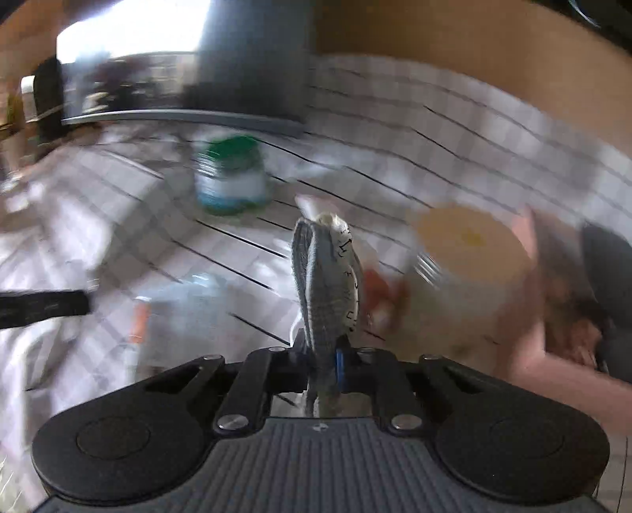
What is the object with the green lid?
A jar
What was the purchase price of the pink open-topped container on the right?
The price of the pink container cannot be determined from the photo.
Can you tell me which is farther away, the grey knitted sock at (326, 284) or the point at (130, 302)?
The point at (130, 302).
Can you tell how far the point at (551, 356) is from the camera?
126 mm.
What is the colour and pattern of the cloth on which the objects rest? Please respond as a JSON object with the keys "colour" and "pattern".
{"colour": "white", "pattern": "dark grid lines"}
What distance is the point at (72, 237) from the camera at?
273 mm.
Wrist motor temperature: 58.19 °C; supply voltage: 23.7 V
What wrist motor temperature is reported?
58.19 °C
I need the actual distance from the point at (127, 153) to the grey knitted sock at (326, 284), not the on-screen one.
457 mm.
